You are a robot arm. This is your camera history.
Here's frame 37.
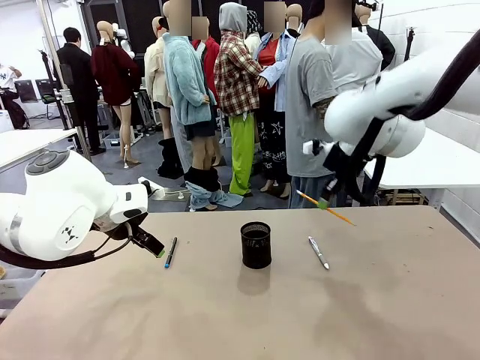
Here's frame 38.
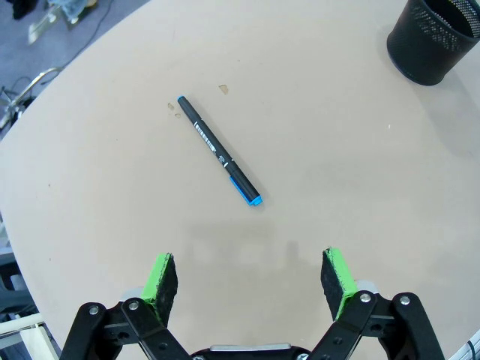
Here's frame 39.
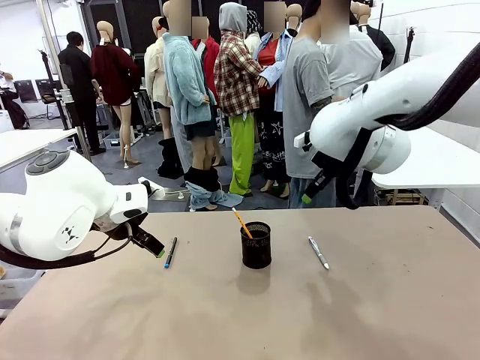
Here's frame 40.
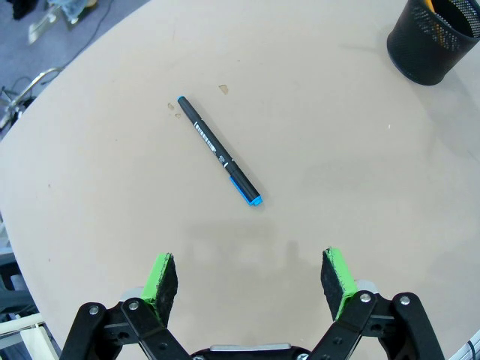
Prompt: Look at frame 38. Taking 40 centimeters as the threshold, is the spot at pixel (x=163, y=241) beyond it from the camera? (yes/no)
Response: No.

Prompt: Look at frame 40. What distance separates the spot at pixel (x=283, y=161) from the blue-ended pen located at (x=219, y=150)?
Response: 5.9 centimeters.

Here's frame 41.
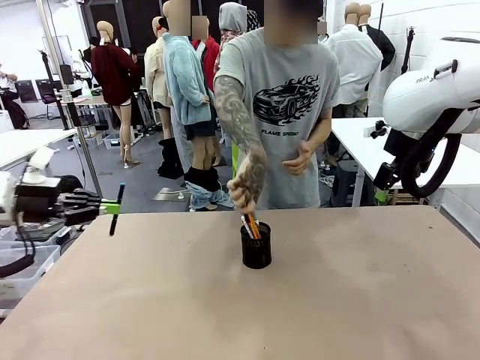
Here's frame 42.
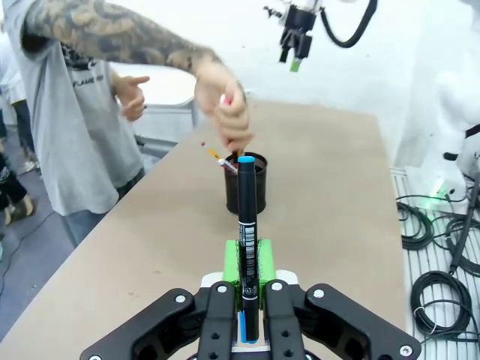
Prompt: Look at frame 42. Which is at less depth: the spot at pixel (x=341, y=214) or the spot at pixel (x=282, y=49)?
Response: The spot at pixel (x=341, y=214).

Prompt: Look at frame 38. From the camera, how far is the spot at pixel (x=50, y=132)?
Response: 28.3 centimeters.

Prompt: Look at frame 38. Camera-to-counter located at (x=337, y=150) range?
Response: 23.5 centimeters.

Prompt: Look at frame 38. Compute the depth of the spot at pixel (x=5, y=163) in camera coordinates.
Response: 29.0 centimeters.

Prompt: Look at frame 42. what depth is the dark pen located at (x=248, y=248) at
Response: 12.2 centimeters.

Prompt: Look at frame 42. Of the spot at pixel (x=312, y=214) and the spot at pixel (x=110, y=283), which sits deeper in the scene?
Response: The spot at pixel (x=312, y=214).

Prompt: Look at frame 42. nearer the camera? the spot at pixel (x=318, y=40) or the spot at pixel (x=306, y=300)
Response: The spot at pixel (x=306, y=300).

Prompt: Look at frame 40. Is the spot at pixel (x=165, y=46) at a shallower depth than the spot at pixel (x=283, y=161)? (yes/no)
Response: No.

